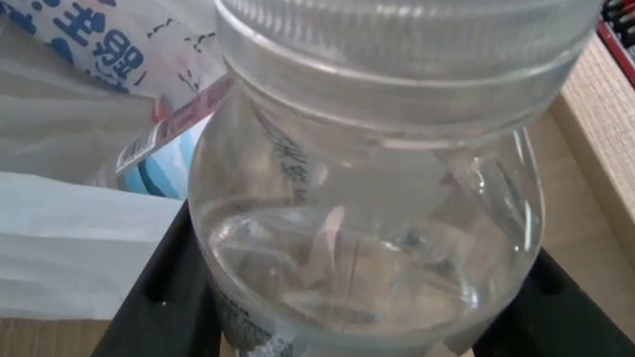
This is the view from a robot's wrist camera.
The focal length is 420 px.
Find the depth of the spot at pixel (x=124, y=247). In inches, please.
7.3
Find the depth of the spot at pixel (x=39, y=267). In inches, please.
6.7
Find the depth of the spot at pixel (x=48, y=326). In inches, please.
7.6
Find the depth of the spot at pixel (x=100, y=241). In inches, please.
7.1
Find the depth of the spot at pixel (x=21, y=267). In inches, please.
6.5
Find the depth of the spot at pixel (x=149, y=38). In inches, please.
11.0
